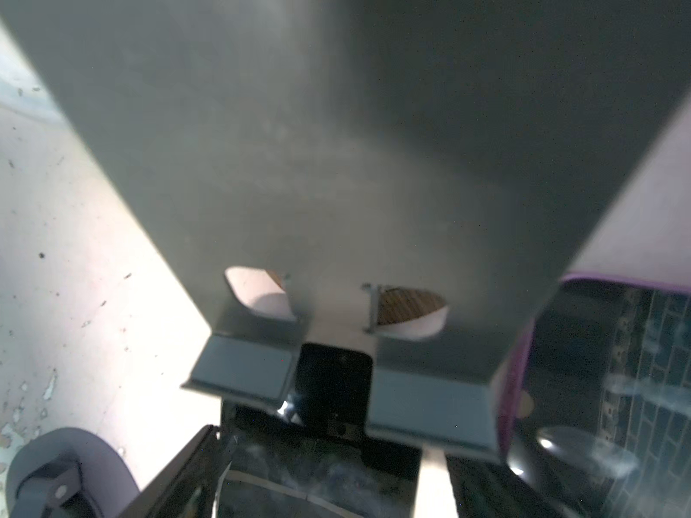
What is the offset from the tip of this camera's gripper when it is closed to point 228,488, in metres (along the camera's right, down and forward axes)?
(-0.036, 0.023, 0.008)

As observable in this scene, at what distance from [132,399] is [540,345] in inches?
6.12

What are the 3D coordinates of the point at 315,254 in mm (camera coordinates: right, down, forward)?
(-5, 0, 47)

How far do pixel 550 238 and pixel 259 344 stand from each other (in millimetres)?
61

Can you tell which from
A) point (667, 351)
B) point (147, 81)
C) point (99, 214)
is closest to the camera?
point (147, 81)

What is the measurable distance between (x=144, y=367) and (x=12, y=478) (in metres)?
0.10

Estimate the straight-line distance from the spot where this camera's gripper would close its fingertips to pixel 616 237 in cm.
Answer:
10.6

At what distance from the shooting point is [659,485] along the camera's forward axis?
0.280ft

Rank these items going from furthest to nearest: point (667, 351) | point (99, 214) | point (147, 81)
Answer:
1. point (99, 214)
2. point (667, 351)
3. point (147, 81)

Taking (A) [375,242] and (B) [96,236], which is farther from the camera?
(B) [96,236]

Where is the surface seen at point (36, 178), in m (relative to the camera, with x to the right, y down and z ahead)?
(-0.135, -0.033, 0.121)

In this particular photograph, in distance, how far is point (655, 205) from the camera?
91 mm

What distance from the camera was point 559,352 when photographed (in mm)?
87

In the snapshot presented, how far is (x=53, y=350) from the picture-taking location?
0.12m

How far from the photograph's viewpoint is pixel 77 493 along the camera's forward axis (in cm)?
12.2

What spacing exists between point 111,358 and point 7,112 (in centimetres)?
11.1

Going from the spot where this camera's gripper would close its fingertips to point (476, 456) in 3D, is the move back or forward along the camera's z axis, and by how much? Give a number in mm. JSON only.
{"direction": "back", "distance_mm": 38}

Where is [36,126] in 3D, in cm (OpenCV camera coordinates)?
(-13.3, -5.3, 12.0)

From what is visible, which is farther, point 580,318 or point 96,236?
point 96,236

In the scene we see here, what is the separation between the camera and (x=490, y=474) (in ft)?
0.23

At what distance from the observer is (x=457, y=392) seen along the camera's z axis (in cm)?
6.2

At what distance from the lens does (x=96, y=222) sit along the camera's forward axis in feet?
0.39

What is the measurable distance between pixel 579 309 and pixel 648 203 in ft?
0.12

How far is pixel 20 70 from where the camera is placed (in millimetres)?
119

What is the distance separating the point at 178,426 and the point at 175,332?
0.04 metres

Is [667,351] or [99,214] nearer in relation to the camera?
[667,351]

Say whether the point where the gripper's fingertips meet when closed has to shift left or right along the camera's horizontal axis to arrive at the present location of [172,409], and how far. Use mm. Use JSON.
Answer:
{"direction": "left", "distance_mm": 66}
